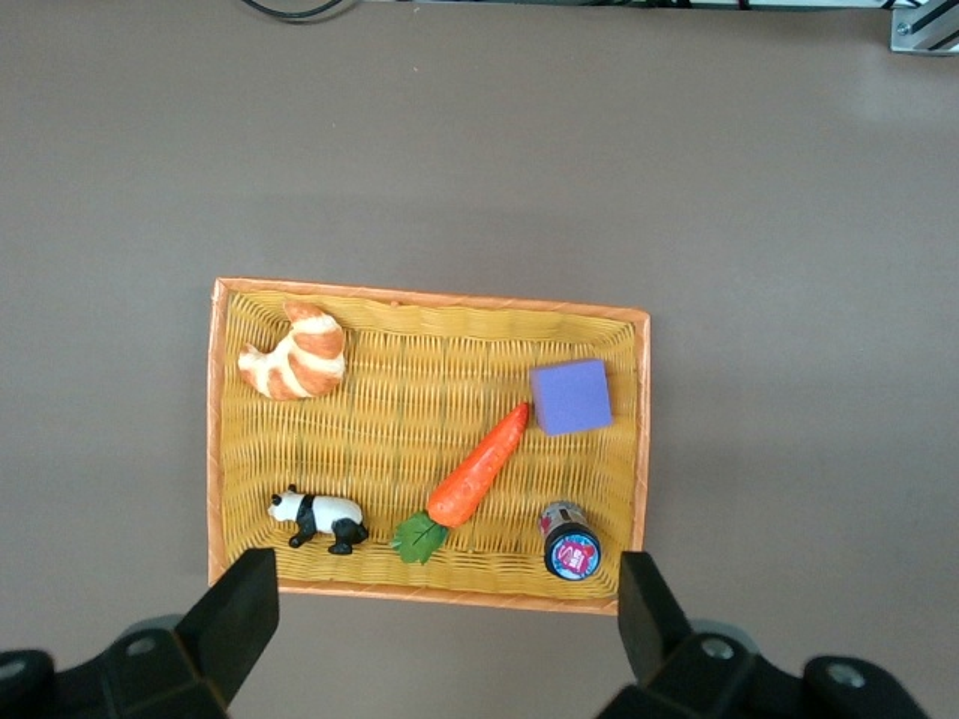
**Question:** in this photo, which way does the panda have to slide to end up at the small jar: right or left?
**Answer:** right

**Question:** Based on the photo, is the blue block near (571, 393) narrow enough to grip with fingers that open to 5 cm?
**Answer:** nope

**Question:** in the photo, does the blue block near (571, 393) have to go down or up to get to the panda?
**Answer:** down

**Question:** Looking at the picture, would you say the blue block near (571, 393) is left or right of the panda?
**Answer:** right

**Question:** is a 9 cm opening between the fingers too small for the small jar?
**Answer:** nope

